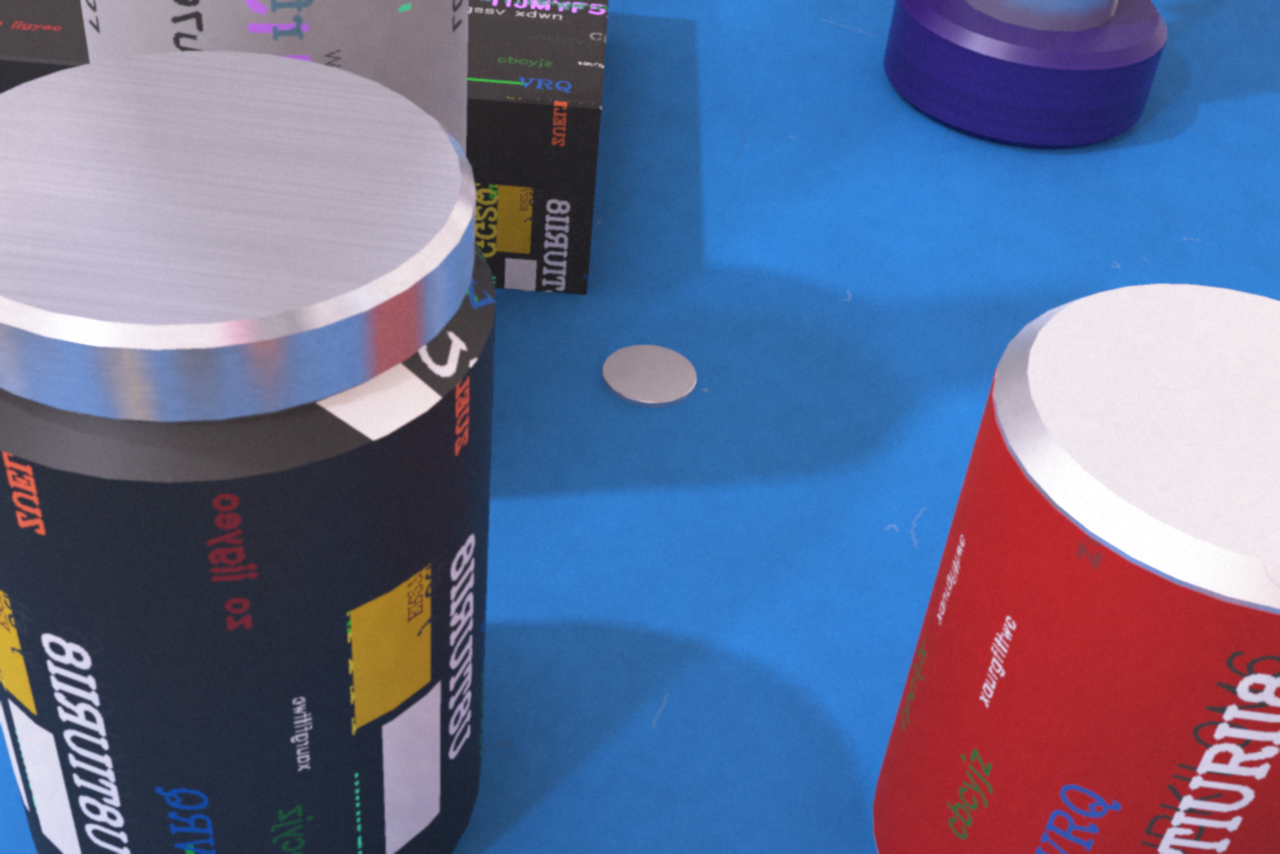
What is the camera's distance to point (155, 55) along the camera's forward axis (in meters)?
0.235

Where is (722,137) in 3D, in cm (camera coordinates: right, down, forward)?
(2.7, -9.4, 50.6)

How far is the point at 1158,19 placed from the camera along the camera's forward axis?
0.522 metres

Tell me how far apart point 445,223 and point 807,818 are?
150 mm

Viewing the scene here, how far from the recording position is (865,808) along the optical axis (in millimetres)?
303

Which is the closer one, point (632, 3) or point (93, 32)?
point (93, 32)

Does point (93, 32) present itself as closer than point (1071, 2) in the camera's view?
Yes

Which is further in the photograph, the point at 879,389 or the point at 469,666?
the point at 879,389

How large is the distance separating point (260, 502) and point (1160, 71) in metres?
0.466

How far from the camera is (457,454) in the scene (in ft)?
0.723

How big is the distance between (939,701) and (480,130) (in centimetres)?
20.7

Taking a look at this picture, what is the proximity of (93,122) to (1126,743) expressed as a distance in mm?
171

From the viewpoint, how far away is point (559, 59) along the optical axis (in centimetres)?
41.0

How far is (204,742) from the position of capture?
0.734ft

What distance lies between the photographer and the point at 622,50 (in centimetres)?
54.8

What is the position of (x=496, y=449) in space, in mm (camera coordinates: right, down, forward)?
(-35, 5, 376)

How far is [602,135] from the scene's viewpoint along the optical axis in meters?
0.500
